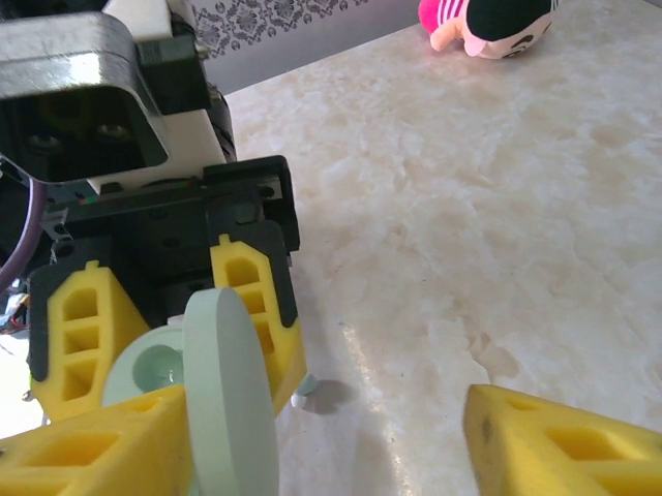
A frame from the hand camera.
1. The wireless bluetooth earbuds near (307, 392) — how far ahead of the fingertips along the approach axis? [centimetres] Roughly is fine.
17
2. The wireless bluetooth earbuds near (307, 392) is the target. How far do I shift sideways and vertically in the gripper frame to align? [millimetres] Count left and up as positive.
(18, -166)
